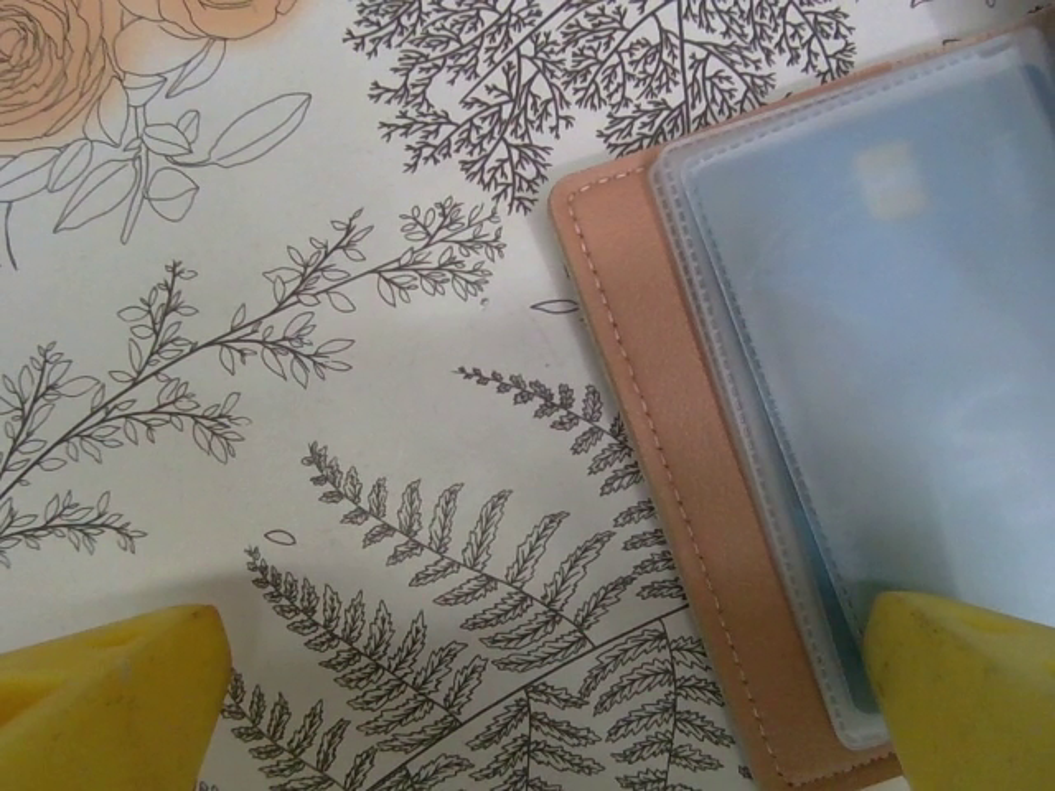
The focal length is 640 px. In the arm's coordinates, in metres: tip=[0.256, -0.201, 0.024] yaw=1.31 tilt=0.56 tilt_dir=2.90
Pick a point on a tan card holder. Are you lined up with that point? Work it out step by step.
Tan card holder: at (605, 218)
Spot straight below the gripper: (546, 615)
Error right in the picture ≈ 0.011 m
Error up in the picture ≈ 0.064 m
Picture right, in the arm's axes = (cos(yaw), sin(yaw)) = (cos(1.31), sin(1.31)) = (0.258, 0.966)
Picture up, in the arm's axes = (-sin(yaw), cos(yaw)) = (-0.966, 0.258)
Move = error right × picture right + error up × picture up = 0.011 × (0.258, 0.966) + 0.064 × (-0.966, 0.258) = (-0.059, 0.027) m
New position = tip + move = (0.256, -0.201) + (-0.059, 0.027) = (0.197, -0.174) m
Distance to move = √((-0.059)² + 0.027²) = 0.065 m
Lined up (within 0.02 m)? 0.065 ≥ 0.02, so no
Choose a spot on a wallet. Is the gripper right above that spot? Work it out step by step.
Wallet: at (775, 280)
Spot straight below the gripper: (546, 615)
Error right in the picture ≈ 0.038 m
Error up in the picture ≈ 0.053 m
Picture right, in the arm's axes = (cos(yaw), sin(yaw)) = (cos(1.31), sin(1.31)) = (0.258, 0.966)
Picture up, in the arm's axes = (-sin(yaw), cos(yaw)) = (-0.966, 0.258)
Move = error right × picture right + error up × picture up = 0.038 × (0.258, 0.966) + 0.053 × (-0.966, 0.258) = (-0.041, 0.050) m
New position = tip + move = (0.256, -0.201) + (-0.041, 0.050) = (0.215, -0.151) m
Distance to move = √((-0.041)² + 0.050²) = 0.065 m
Lined up (within 0.02 m)? 0.065 ≥ 0.02, so no
